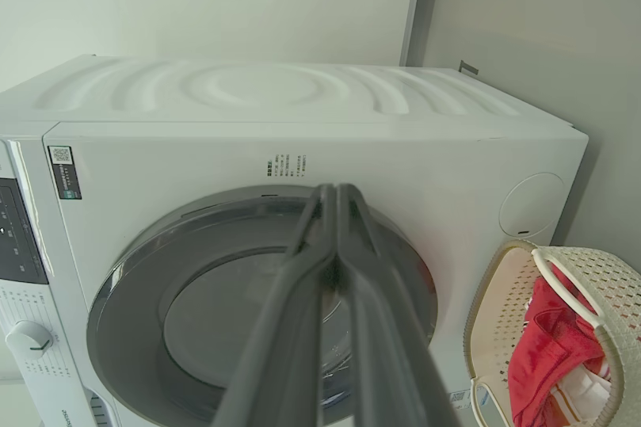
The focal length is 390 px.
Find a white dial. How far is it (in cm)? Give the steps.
Pixel: (28, 340)
Edge pixels: (14, 326), (43, 354)
Size in pixels = √((43 − 14)² + (354 − 326)²) = 40 px
True size ≈ 4.9 cm
Depth = focal length × true size / size in pixels = 390 × 4.9 / 40 = 47.8 cm
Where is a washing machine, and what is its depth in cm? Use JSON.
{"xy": [98, 183], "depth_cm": 38.6}
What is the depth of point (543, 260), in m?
0.415
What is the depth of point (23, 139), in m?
0.356
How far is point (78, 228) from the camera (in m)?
0.403
